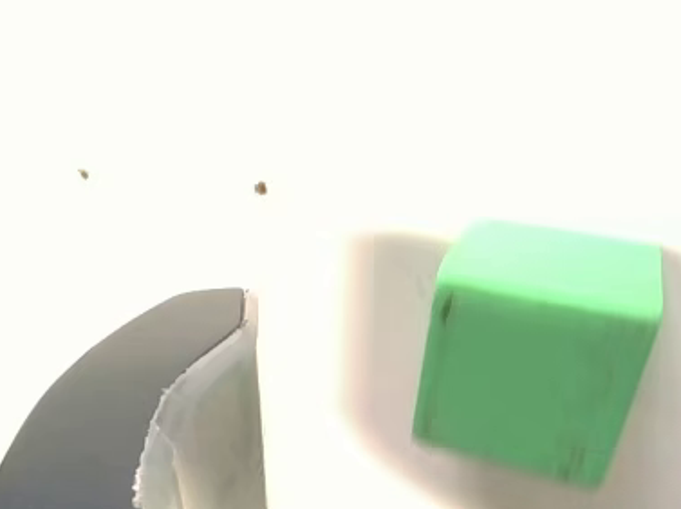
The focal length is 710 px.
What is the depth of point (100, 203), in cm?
21.0
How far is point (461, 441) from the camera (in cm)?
15.1
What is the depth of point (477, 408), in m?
0.146
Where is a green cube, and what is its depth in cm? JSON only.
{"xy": [544, 314], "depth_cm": 13.0}
